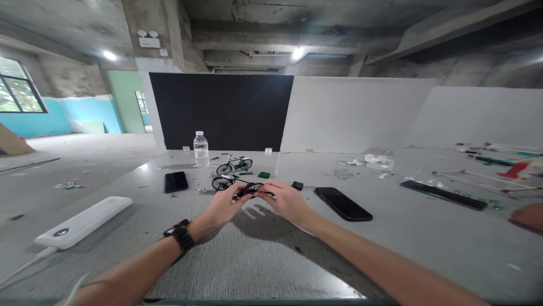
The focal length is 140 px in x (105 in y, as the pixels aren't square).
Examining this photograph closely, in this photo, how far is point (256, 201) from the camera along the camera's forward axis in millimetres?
412

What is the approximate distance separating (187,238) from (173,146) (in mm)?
848

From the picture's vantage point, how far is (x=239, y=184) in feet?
1.083

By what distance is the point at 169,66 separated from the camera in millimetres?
1472

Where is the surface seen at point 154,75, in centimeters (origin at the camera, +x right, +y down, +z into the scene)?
(-64.7, -57.9, 61.6)

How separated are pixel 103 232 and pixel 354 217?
1.981ft

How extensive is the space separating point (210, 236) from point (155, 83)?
39.21 inches

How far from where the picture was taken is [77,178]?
124.3 cm

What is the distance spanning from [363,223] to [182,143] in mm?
998

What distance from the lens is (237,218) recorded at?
1.098 feet

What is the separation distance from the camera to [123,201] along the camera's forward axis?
282mm

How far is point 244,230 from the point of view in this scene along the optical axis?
12.04 inches

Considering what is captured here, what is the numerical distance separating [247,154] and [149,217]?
656mm

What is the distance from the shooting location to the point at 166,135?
29.96 inches

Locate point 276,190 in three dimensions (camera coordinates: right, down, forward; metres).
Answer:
(0.006, 0.112, 0.323)

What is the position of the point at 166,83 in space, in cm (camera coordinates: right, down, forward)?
(-60.5, -53.9, 66.5)

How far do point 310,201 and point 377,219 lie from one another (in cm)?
15.7

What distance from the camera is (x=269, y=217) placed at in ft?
1.186
